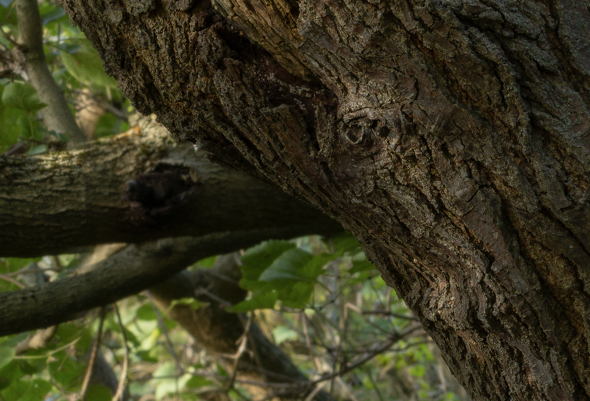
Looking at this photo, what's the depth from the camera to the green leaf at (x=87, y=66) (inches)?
38.5
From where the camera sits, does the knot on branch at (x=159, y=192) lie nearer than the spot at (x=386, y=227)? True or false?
False
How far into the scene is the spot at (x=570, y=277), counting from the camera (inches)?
21.1
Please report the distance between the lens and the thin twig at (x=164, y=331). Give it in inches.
44.2
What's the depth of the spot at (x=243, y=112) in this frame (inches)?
21.4
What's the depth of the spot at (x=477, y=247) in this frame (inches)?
21.1
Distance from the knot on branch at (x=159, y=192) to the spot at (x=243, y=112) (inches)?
11.6
